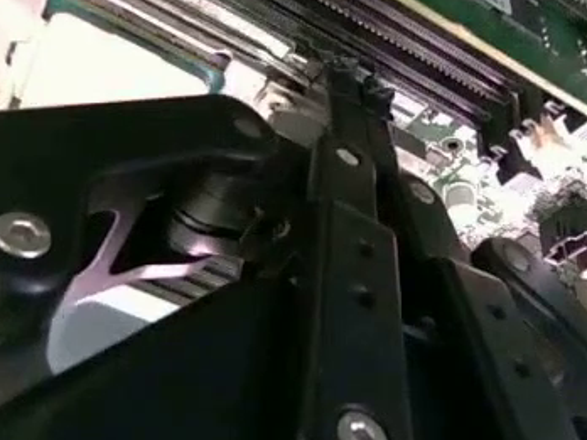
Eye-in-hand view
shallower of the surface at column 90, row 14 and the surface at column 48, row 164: the surface at column 48, row 164
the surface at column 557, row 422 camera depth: 78 mm
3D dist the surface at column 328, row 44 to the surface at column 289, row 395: 94 mm
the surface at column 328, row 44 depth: 144 mm
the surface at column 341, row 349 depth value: 73 mm
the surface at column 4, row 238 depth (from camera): 70 mm
